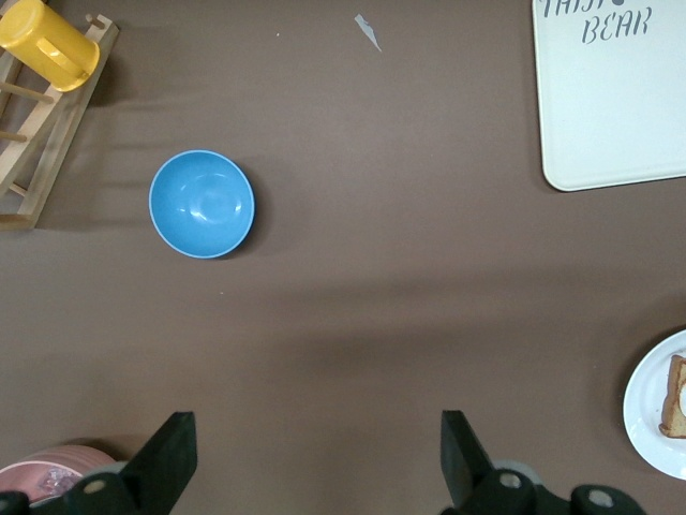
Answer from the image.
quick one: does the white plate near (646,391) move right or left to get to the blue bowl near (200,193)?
left
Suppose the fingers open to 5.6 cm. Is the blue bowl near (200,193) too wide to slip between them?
yes
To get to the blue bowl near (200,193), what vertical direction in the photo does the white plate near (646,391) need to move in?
up
